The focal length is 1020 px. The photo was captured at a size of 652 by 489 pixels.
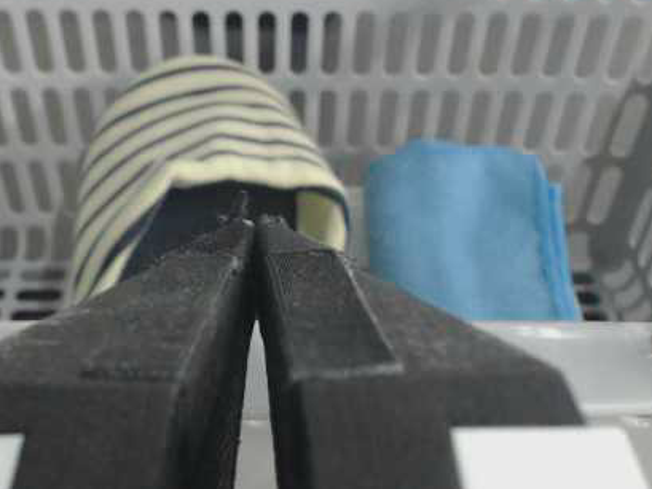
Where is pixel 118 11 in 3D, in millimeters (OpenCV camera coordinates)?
(-95, -107, 458)

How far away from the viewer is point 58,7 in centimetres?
45.3

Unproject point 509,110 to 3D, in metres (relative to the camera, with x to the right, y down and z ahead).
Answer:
(0.095, -0.069, 0.528)

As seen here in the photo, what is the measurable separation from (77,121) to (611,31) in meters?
0.266

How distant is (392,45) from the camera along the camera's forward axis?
0.489m

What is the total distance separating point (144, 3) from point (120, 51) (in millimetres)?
29

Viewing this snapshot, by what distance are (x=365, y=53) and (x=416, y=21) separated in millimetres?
30

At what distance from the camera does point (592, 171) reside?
1.813 ft

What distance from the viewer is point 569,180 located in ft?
1.818

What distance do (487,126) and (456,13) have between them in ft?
0.233

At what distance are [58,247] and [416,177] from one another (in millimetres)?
212

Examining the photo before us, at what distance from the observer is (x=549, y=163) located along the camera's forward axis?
0.546 m

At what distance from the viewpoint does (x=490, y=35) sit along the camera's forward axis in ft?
1.627

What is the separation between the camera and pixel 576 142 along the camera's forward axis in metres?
0.539

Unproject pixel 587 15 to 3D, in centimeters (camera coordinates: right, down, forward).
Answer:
(12.5, -11.0, 48.6)

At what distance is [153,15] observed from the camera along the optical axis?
1.510ft

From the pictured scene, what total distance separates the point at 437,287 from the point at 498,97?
14.0cm

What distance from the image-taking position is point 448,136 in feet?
1.738
